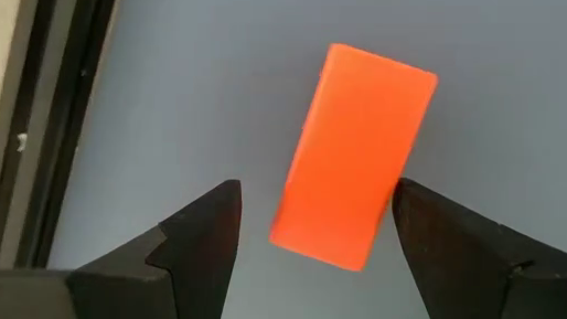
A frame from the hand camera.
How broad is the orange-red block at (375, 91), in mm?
30mm.

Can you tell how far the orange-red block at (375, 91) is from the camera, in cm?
9.8cm.

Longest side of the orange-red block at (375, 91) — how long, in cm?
6.2cm.

